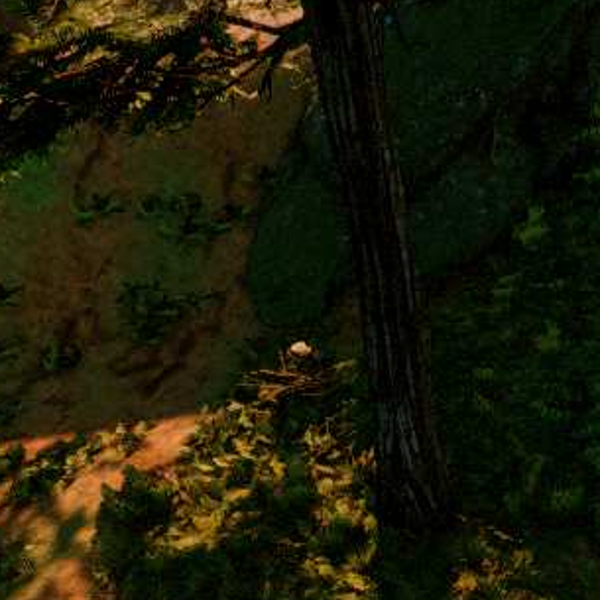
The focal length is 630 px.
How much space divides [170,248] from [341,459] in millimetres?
5138

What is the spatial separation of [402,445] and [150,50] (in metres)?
3.39

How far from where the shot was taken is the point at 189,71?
4.23m

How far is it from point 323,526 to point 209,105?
7.65 metres

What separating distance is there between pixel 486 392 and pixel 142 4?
76.8ft

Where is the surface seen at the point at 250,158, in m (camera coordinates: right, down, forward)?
(-0.75, -2.16, 10.24)

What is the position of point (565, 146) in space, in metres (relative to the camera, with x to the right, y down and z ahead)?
(3.18, -1.78, 7.64)

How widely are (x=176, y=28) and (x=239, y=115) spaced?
6.02m

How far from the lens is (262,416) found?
7371mm

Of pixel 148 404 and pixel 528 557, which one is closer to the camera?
pixel 528 557

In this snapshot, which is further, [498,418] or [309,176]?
[309,176]

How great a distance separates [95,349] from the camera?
379 inches

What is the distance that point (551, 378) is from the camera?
6.03 m

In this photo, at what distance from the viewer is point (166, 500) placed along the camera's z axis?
5.94 metres

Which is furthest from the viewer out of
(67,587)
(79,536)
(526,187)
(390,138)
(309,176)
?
(309,176)

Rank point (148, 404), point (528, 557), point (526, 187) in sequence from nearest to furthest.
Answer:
point (528, 557) < point (526, 187) < point (148, 404)

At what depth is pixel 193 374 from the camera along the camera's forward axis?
8544mm

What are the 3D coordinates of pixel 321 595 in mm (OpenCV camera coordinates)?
(171, 2269, 4586)

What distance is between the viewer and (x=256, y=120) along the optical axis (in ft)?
34.1

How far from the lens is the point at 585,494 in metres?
4.90

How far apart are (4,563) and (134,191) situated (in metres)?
6.35

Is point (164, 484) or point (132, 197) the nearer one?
point (164, 484)

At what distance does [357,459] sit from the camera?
6.18 meters
